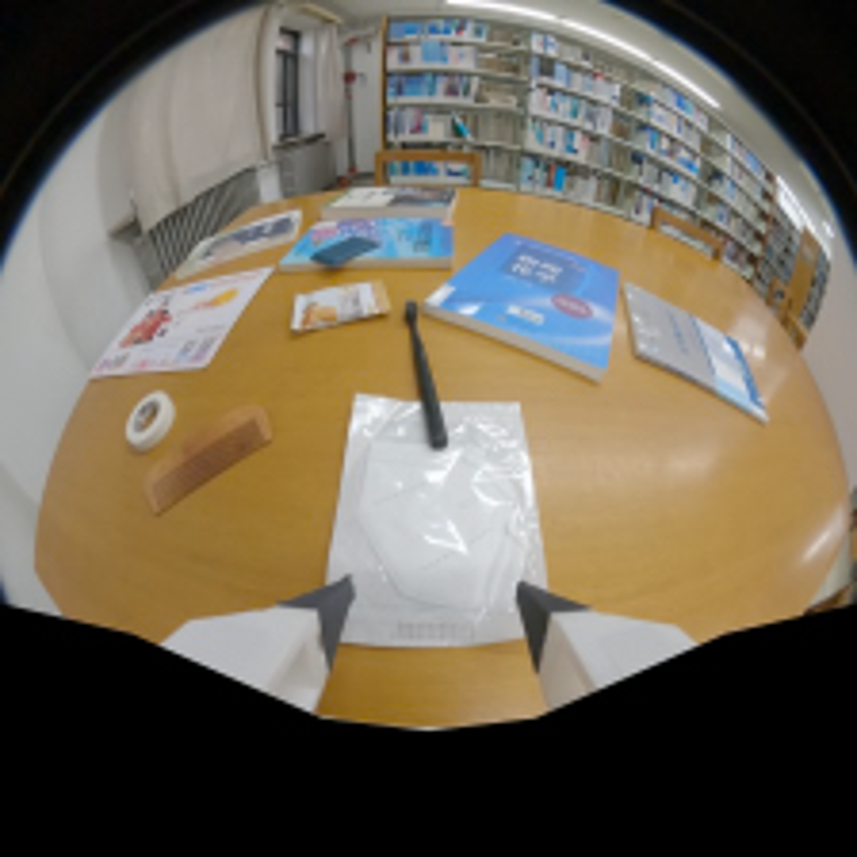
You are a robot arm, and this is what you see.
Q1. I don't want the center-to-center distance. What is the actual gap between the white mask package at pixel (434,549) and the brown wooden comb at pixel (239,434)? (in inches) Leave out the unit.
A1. 2.7

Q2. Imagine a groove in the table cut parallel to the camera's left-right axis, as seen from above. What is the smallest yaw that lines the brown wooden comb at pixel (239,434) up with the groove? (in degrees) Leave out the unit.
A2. 39

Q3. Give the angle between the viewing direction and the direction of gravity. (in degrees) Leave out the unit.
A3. 36

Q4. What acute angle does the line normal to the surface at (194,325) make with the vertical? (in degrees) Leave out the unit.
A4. 0

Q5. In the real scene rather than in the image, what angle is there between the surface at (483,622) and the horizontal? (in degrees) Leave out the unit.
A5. 1

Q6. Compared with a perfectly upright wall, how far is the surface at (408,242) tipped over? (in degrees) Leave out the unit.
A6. 89

